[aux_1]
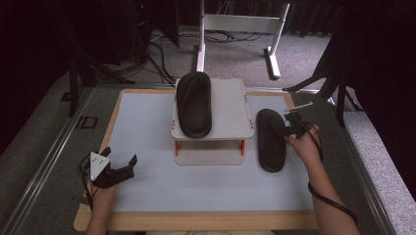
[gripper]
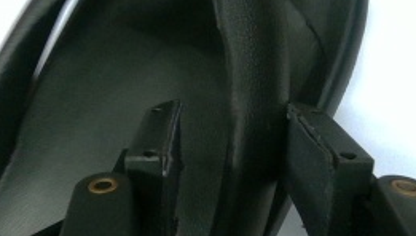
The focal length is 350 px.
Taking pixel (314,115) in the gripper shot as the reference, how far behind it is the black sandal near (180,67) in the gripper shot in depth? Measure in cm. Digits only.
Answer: 4.1
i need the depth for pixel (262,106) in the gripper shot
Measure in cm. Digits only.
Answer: 8.4
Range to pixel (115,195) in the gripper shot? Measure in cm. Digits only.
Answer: 6.6
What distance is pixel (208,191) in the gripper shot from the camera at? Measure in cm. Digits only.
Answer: 11.9
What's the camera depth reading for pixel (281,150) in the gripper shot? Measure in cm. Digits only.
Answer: 9.1
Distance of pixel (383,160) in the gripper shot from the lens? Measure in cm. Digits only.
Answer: 15.0
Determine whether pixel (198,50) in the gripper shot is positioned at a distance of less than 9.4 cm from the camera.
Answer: no
